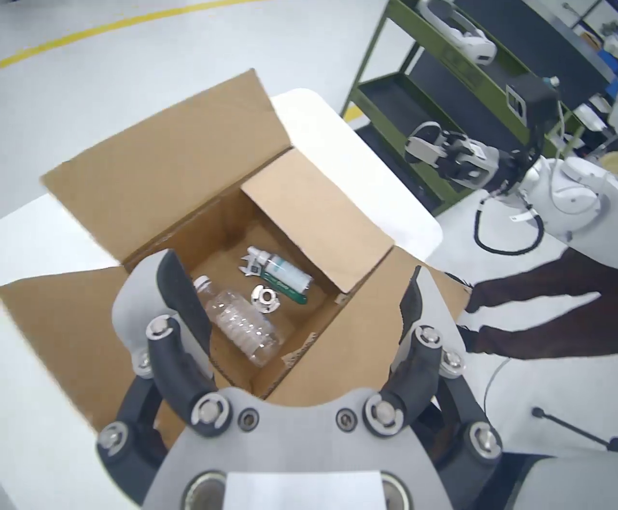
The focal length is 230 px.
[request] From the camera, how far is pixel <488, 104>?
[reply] 64.6 centimeters
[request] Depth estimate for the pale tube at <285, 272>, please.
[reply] 44.3 centimeters
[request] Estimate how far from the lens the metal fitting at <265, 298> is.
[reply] 44.4 centimeters
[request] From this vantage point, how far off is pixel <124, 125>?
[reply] 118.5 centimeters
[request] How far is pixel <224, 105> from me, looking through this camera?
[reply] 30.8 centimeters
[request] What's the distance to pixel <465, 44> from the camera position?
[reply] 62.6 centimeters
